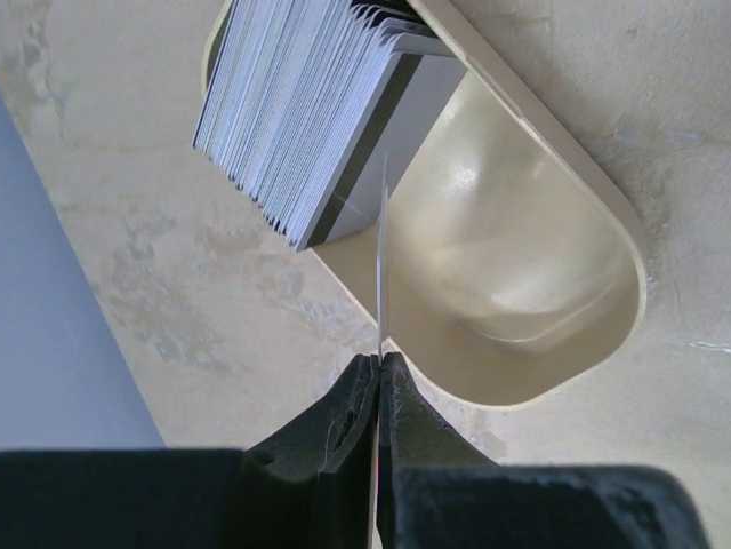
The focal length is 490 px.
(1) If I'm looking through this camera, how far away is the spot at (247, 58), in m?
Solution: 0.169 m
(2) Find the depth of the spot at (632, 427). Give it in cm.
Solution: 21.1 cm
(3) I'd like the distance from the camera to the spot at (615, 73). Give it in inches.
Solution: 6.5 in
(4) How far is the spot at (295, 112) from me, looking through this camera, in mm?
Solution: 168 mm
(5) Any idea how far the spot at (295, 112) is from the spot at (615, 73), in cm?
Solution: 11.2 cm
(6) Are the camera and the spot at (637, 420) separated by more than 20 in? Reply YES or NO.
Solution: NO
